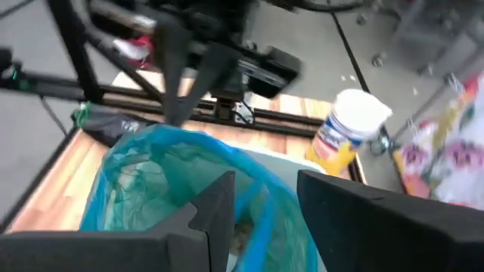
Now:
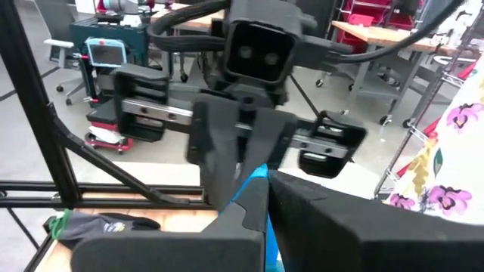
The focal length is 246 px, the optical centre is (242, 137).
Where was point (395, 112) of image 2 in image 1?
[440, 64]
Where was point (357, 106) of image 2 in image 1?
[399, 50]
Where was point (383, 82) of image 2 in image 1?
[436, 26]
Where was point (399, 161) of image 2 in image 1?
[425, 113]
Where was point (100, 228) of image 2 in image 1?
[118, 124]
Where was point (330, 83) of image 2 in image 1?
[374, 21]
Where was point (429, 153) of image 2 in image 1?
[461, 108]
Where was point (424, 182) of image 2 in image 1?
[445, 136]
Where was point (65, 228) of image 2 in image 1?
[88, 119]
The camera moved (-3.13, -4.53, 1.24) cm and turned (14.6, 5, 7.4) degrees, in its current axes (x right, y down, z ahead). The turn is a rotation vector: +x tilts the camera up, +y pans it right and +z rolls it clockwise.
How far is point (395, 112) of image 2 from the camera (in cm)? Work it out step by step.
In image 1: (440, 64)
Lens distortion: small
Without the rotation = (440, 64) rotated by (-14.6, -5, -7.4) degrees = (392, 110)
Parallax in x = 392 - 395 = -3 px, too small to triangulate
Depth by eye ~ 310.1 cm
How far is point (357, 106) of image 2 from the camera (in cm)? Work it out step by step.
In image 1: (399, 50)
Lens distortion: small
Without the rotation = (399, 50) rotated by (-14.6, -5, -7.4) degrees = (355, 102)
Parallax in y = 102 - 106 = -4 px, too small to triangulate
Depth by eye ~ 335.1 cm
